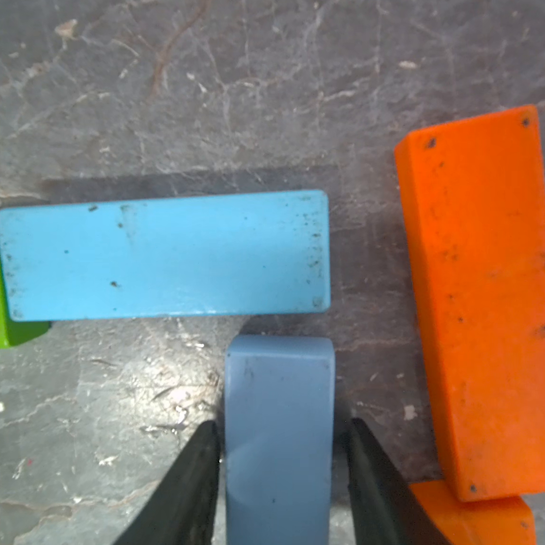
For the light blue block seen at x=163, y=255, what's the left/right correction for the gripper? Reply in plain English.

1.3 in to the left, more or less.

How far is the grey-blue block seen at x=281, y=379 from where the fingertips are? Reply in plain English.

Around 1.0 in to the grey-blue block seen at x=281, y=379.

tcp to the light blue block seen at x=163, y=255 along the approach axis, how far
Reply in plain English.

About 0.5 in.

